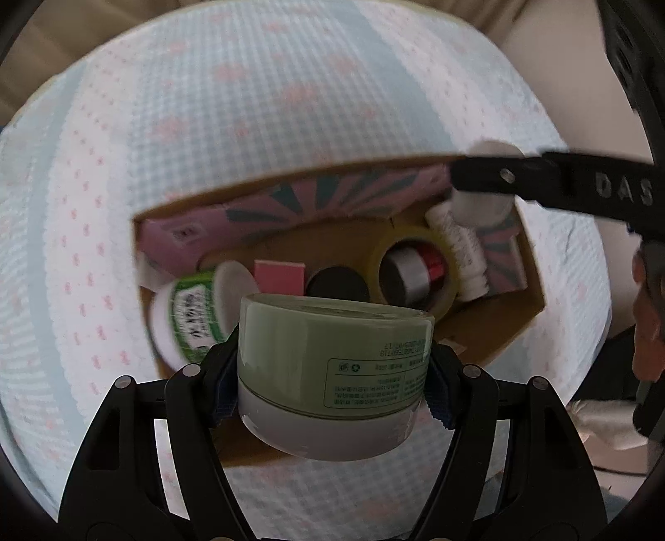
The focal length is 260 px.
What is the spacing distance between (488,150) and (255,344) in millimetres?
134

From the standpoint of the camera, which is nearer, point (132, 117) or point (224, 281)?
point (224, 281)

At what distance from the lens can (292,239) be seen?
23.3 cm

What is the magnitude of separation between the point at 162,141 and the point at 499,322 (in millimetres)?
395

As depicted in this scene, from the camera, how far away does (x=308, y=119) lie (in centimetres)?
26.3

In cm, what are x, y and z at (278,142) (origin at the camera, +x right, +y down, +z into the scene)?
(-5.8, -12.1, 25.0)

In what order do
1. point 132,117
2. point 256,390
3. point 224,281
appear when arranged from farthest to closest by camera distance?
point 132,117 > point 224,281 > point 256,390

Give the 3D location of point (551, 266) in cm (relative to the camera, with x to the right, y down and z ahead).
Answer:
(36.6, 1.8, 31.4)

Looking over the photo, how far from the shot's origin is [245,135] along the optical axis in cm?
24.3

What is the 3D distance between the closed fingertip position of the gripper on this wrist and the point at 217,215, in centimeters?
10.8

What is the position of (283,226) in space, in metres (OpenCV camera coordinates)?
(-0.044, -0.027, 0.224)

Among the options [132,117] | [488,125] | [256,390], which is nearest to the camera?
[256,390]

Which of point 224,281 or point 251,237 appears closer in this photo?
point 224,281

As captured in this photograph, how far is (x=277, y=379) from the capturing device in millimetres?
68

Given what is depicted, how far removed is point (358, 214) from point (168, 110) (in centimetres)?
26.4

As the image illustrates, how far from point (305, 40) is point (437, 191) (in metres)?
0.308

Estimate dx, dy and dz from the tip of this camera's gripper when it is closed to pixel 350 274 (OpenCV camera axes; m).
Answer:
(0.013, -0.021, 0.068)

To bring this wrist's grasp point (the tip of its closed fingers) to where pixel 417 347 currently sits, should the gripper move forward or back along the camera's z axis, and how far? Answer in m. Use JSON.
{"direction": "back", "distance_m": 0.055}

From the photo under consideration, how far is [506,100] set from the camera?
1.242ft

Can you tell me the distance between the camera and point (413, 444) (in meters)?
0.218

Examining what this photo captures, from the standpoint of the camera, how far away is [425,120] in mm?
303

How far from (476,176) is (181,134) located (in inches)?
11.23

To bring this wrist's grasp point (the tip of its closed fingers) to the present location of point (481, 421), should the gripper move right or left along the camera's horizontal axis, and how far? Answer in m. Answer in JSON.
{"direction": "right", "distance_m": 0.041}

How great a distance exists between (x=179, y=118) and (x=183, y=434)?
0.310 metres

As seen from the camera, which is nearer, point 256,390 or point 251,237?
point 256,390

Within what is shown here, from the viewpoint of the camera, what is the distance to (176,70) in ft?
0.778

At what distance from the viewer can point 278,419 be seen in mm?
67
